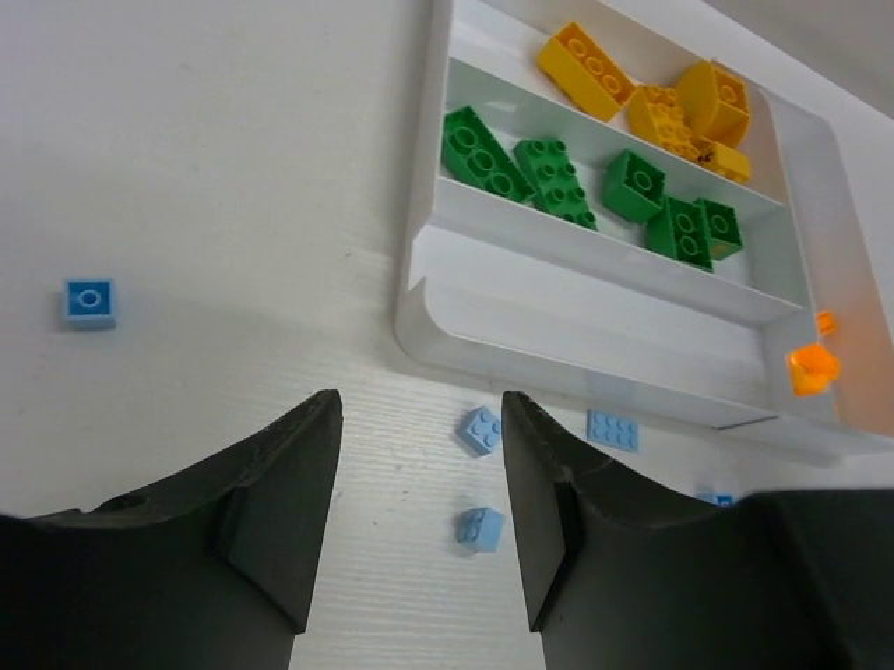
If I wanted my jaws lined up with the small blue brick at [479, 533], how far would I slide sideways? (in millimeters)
18 millimeters right
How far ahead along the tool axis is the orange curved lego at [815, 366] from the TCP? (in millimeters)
131 millimeters
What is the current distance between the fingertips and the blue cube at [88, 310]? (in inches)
5.4 inches
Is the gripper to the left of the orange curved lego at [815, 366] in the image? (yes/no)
yes
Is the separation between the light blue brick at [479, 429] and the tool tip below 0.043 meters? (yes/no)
no
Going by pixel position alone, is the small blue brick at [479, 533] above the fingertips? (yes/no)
no
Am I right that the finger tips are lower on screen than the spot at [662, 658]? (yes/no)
no
